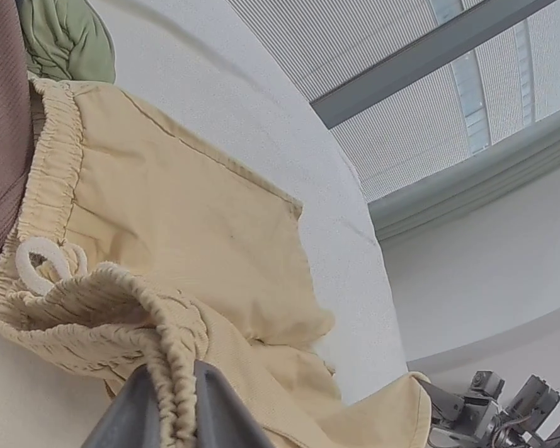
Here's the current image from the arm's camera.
which is deeper the spot at <432, 303> or the spot at <273, 331> Answer: the spot at <432, 303>
What is the Euclidean distance between the spot at <225, 166> and the spot at <221, 59> in mm? Answer: 310 millimetres
Would you say the spot at <22, 188> sits under 70 millimetres away from the camera? Answer: no
